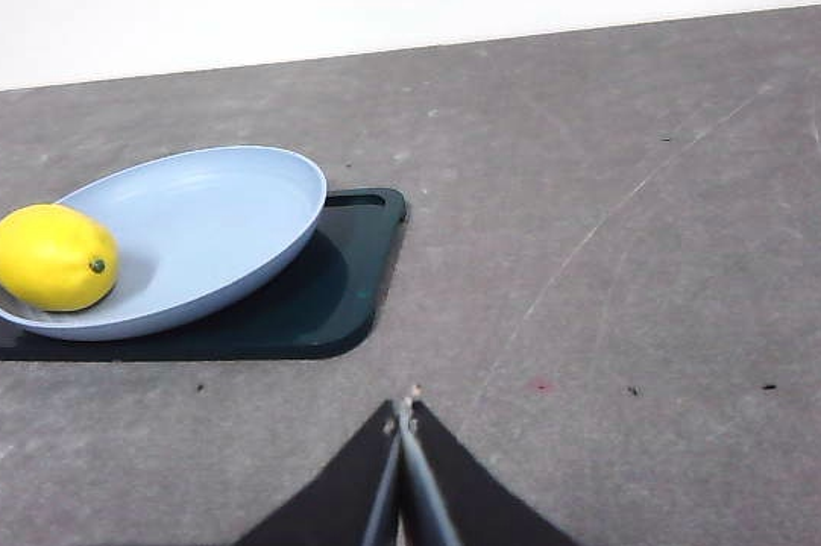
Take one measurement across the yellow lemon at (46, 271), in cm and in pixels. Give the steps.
Actual span: about 5.5 cm
Opposite edges: (29, 305), (76, 212)
Span in pixels = sqrt((76 - 29)^2 + (305 - 212)^2) = 104 px
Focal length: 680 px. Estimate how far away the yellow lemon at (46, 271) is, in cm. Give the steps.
Depth = focal length * actual span / span in pixels = 680 * 5.5 / 104 = 36.0 cm
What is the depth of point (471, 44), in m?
0.728
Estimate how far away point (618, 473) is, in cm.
25.5
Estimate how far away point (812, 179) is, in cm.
40.2
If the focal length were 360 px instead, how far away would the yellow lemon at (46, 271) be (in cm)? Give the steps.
Depth = focal length * actual span / span in pixels = 360 * 5.5 / 104 = 19.0 cm
